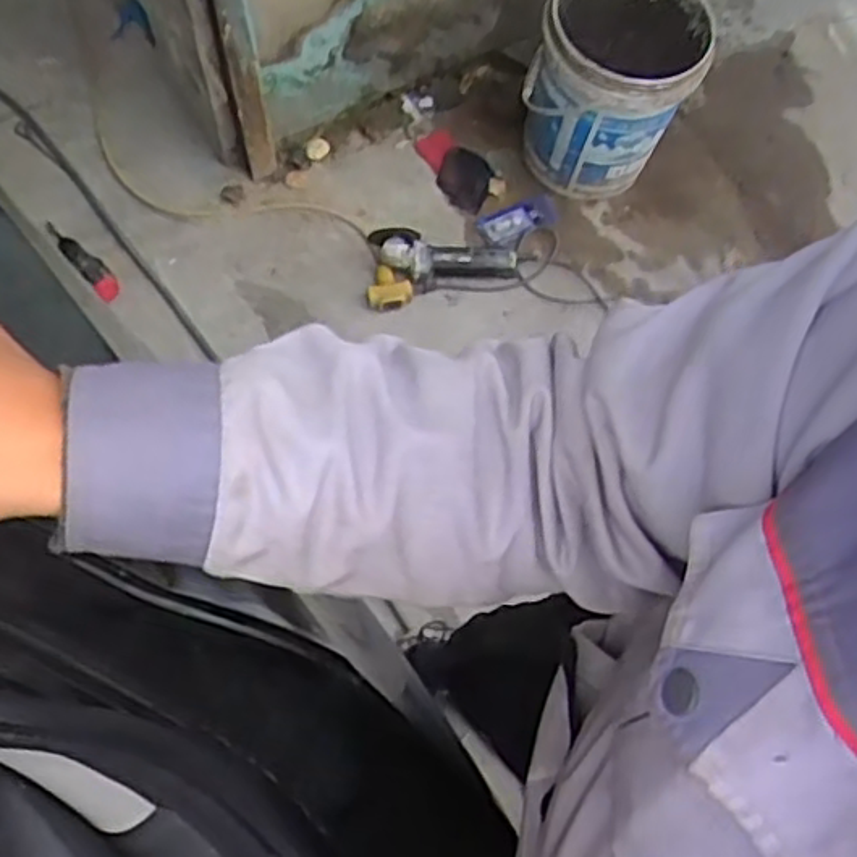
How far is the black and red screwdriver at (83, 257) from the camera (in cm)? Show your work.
Edges: (48, 222), (116, 299)
Physical size across the view ≈ 18.4 cm
Size in pixels = sqrt((116 - 48)^2 + (299 - 222)^2) = 103 px
Focal length ≈ 910 px
Depth = focal length * physical size / size in pixels = 910 * 18.4 / 103 = 162.6 cm
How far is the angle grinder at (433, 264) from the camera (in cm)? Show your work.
Edges: (375, 270), (517, 270)
Physical size across the view ≈ 26.1 cm
Size in pixels = 517 - 375 = 142 px
Depth = focal length * physical size / size in pixels = 910 * 26.1 / 142 = 167.3 cm
